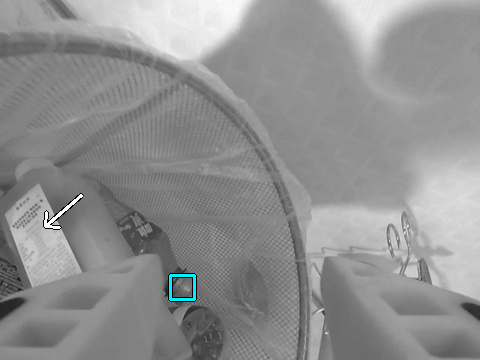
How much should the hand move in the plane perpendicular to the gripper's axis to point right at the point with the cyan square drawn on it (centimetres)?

4.9 cm left and 12.5 cm down to line up with the point with the cyan square drawn on it.

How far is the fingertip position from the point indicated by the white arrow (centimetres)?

That's about 17.8 cm.

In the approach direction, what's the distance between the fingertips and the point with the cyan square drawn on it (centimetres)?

It's 9.7 cm.

